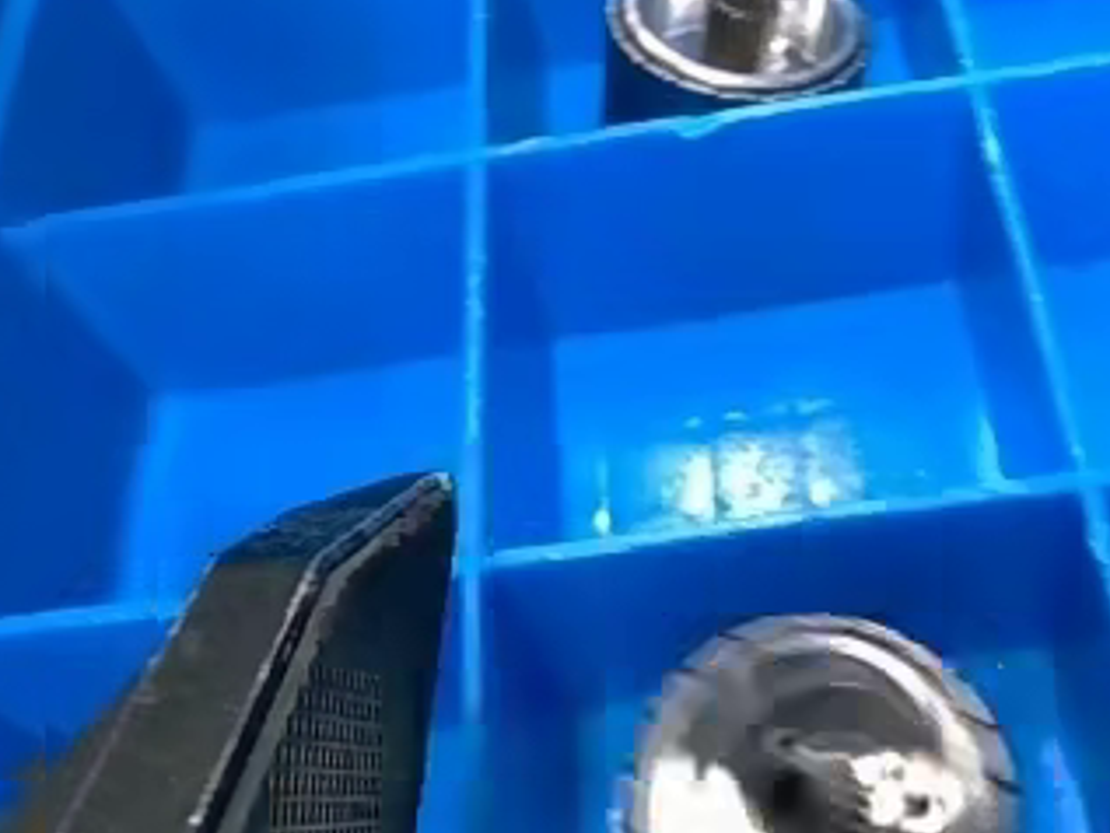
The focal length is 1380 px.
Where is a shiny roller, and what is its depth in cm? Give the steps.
Position in the image: (814, 817)
Endpoints: (632, 820), (1020, 820)
Apparent span = 1020 − 632 = 388 px
True span ≈ 3.4 cm
Depth = focal length × true span ÷ apparent span = 1380 × 3.4 ÷ 388 = 12.1 cm
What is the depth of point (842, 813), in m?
0.118
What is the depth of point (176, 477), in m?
0.159
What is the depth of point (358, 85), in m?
0.187
